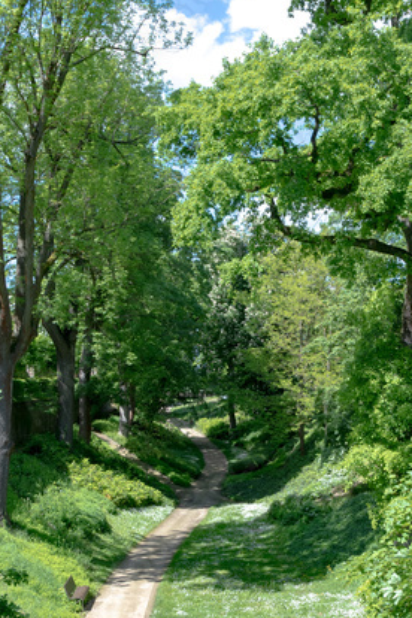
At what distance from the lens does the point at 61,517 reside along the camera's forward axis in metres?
23.5

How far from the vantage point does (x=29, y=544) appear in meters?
20.8

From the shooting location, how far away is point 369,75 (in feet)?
58.1

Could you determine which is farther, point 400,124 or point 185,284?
point 185,284

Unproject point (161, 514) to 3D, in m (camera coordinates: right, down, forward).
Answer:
(-1.80, 8.55, 31.65)

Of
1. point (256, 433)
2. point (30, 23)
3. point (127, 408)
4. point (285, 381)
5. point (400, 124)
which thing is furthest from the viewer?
point (256, 433)

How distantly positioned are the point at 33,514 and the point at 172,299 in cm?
1367

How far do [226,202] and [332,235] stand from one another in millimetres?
3084

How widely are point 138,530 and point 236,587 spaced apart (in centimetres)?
796

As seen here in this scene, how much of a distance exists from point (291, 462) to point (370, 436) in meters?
19.8

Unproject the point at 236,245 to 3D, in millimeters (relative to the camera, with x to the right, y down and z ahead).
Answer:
(2312, -4599, 56773)

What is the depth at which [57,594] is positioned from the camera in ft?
60.8

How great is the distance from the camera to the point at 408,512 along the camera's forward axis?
946cm

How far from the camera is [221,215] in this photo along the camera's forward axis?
1978cm

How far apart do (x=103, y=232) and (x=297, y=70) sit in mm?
11139

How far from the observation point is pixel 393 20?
21511 mm

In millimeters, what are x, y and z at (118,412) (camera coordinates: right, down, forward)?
(-5558, 6720, 49377)

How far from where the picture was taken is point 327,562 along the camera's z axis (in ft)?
70.1

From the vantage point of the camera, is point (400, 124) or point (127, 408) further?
point (127, 408)

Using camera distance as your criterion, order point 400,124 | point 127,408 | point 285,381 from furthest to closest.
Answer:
1. point 127,408
2. point 285,381
3. point 400,124

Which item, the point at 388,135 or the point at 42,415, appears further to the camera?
the point at 42,415

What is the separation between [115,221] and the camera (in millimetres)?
27161

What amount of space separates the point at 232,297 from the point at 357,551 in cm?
2901
